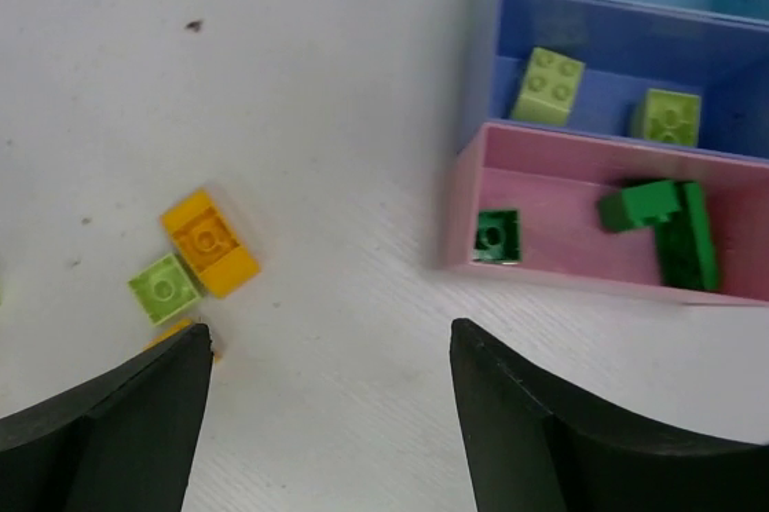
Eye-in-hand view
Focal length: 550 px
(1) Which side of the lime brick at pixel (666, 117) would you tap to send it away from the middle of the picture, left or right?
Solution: Left
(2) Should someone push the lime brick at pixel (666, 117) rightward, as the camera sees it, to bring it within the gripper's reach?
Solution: No
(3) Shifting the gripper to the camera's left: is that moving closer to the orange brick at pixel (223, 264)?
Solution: Yes
